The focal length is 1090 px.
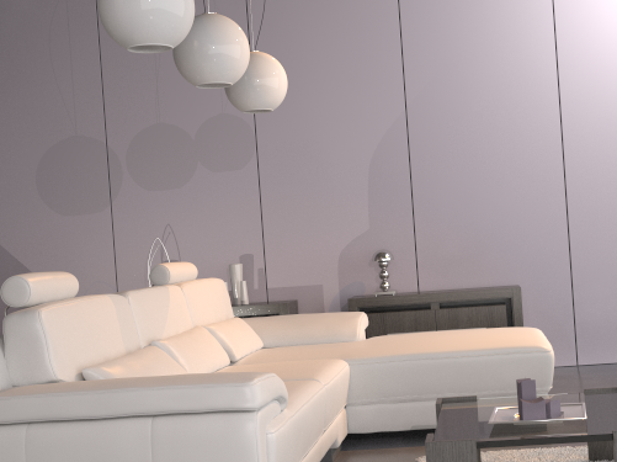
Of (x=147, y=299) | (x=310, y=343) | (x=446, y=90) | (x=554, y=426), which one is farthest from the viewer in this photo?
(x=446, y=90)

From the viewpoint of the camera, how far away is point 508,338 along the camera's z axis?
4.86 m

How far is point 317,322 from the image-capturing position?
546 cm

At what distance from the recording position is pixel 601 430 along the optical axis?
10.4 ft

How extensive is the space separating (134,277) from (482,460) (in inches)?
148

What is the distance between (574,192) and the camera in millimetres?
6946

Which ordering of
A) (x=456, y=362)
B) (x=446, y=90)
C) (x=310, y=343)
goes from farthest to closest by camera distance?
(x=446, y=90), (x=310, y=343), (x=456, y=362)

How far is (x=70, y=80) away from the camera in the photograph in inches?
294

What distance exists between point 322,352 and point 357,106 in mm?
2673

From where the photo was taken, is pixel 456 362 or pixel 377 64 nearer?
pixel 456 362

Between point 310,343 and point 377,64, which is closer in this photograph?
point 310,343

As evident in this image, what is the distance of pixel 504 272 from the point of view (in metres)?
7.01

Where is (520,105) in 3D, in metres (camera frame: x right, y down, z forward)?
(1.37, -0.82, 7.00)

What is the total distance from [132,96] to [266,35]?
0.98 meters

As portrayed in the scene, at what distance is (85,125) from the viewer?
24.5ft

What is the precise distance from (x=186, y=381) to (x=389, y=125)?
4.34 meters

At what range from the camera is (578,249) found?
22.8ft

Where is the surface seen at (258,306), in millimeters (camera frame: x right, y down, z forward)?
(-309, 468, 6844)

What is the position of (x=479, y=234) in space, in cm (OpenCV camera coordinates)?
(111, 2, 704)

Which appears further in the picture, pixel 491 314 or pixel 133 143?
pixel 133 143

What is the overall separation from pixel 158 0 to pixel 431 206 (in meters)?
3.83

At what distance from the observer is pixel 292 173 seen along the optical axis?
23.7 ft

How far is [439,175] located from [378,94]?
663mm
